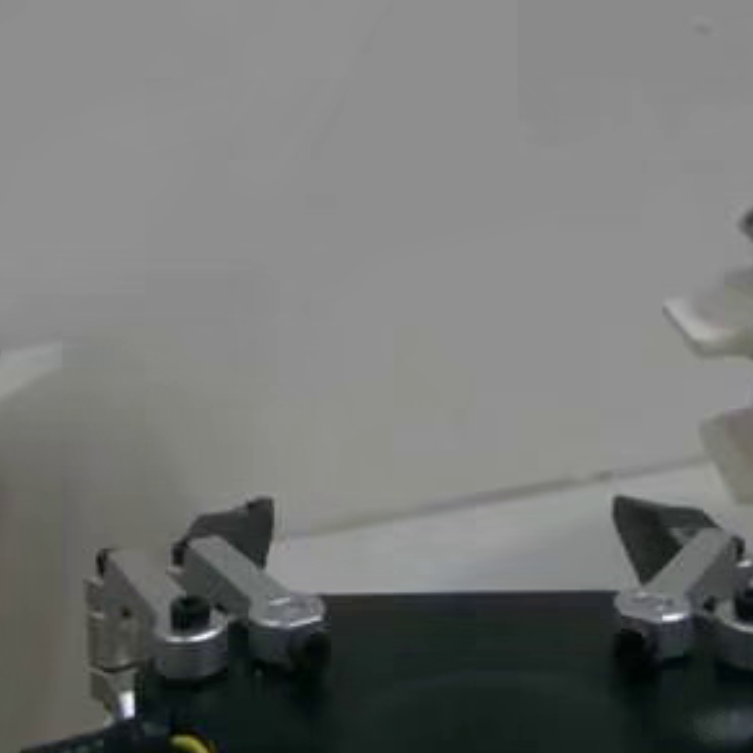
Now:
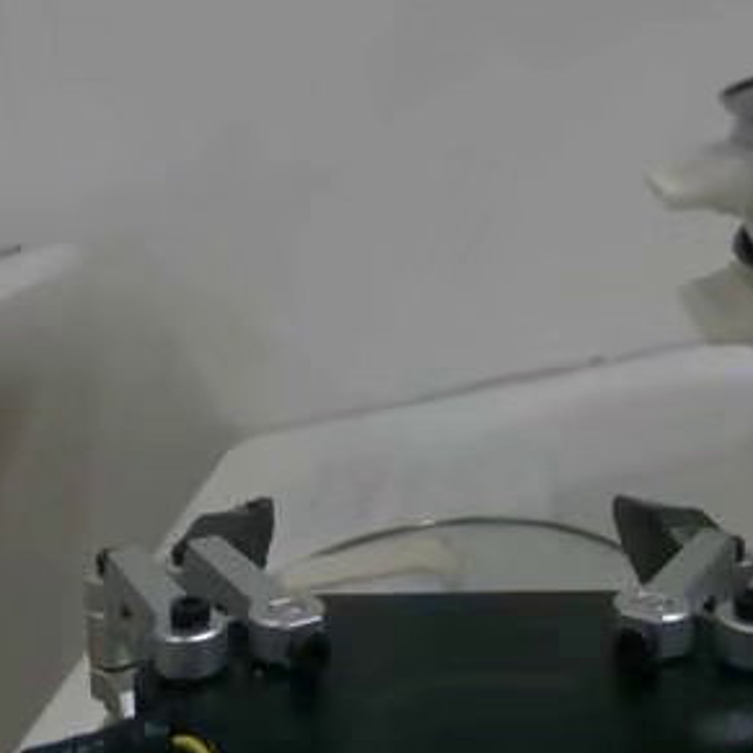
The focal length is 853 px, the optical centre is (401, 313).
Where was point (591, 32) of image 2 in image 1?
[597, 136]
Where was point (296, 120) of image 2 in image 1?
[291, 219]
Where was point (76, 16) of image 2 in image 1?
[68, 111]
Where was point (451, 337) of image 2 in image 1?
[450, 446]
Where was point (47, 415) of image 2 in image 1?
[22, 520]
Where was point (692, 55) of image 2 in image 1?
[701, 161]
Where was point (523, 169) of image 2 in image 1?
[527, 273]
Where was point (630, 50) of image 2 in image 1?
[637, 154]
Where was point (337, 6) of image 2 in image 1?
[336, 105]
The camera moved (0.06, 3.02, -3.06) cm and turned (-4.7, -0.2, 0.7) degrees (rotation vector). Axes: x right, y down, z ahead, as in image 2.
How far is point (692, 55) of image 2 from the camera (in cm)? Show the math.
Same point in image 1: (701, 161)
Lens distortion: small
With the camera's turn undone = (701, 161) rotated by (4.7, 0.2, -0.7) degrees = (708, 84)
Parallax in y = 84 - 55 = 29 px
Pixels from centre = 84 - 313 = -229 px
Depth = (focal length × move down - pixels from centre × move ahead) / parallax = (853 × 3.02 - (-229) × (-3.06)) / 29 = (2576.06 - 700.74) / 29 = 1875.32 / 29 = 64.7 cm
